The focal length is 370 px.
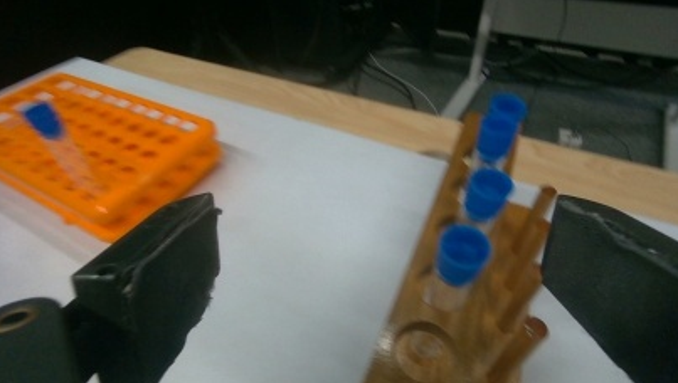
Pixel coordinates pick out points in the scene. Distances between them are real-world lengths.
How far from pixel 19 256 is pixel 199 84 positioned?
30.8cm

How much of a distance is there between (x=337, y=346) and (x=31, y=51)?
123.0cm

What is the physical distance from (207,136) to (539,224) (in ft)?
0.843

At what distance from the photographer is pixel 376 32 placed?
1915 millimetres

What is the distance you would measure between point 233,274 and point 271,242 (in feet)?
0.121

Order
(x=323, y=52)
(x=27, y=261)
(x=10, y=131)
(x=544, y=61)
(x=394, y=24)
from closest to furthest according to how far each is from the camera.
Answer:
1. (x=27, y=261)
2. (x=10, y=131)
3. (x=323, y=52)
4. (x=544, y=61)
5. (x=394, y=24)

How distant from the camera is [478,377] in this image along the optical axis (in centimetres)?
19.1

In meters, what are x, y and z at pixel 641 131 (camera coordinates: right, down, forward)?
(1.132, -0.223, 1.345)

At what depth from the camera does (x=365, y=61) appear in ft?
6.151

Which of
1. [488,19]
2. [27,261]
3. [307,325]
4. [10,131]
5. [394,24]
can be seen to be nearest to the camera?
[307,325]

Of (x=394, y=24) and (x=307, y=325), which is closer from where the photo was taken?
(x=307, y=325)

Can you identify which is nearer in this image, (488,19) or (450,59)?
(488,19)

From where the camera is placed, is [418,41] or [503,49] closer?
[418,41]

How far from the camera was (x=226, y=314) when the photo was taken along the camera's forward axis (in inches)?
9.47

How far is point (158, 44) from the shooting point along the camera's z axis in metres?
1.390

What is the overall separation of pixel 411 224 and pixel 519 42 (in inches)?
76.23

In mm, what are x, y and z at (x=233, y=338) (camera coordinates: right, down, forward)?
(-66, 92, 229)

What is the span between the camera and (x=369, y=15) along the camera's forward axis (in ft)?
5.860

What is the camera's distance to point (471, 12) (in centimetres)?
190.6

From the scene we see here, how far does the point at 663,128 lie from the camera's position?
52.49 inches

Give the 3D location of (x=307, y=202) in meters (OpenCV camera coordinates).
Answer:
(-0.027, 0.009, 0.309)

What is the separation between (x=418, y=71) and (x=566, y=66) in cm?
69.8

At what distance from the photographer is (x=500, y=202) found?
0.444ft
